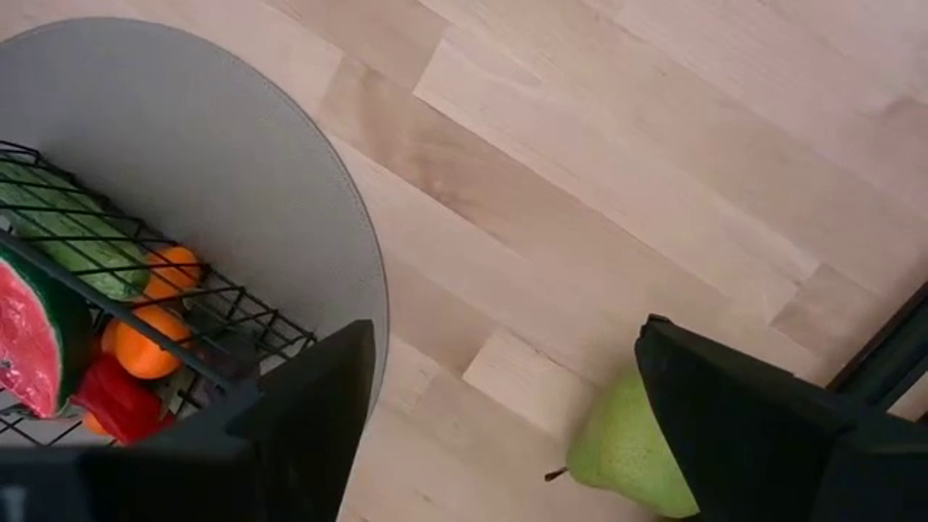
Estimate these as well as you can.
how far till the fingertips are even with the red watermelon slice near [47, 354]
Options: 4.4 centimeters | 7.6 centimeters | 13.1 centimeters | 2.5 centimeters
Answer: 13.1 centimeters
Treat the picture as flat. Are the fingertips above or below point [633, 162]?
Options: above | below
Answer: below
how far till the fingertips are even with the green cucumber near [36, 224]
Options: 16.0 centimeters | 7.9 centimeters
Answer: 16.0 centimeters
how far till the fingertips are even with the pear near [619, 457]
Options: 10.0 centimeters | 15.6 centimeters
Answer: 10.0 centimeters
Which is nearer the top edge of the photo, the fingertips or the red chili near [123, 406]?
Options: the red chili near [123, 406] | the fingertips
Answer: the fingertips
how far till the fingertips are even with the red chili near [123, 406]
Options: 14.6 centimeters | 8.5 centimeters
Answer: 14.6 centimeters
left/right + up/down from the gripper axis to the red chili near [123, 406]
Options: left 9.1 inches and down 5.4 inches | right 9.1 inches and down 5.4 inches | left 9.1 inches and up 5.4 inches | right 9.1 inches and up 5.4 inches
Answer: left 9.1 inches and down 5.4 inches
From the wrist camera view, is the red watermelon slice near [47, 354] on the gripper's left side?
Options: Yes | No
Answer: Yes
